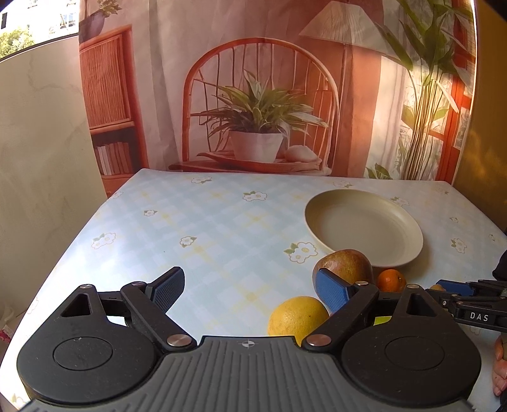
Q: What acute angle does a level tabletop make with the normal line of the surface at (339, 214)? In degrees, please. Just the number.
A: 86
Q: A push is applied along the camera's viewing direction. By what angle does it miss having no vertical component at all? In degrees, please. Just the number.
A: 32
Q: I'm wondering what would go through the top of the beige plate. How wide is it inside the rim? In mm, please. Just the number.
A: 182
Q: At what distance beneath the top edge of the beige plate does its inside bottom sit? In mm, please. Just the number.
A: 23
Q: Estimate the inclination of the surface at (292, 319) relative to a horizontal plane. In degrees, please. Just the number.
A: 10
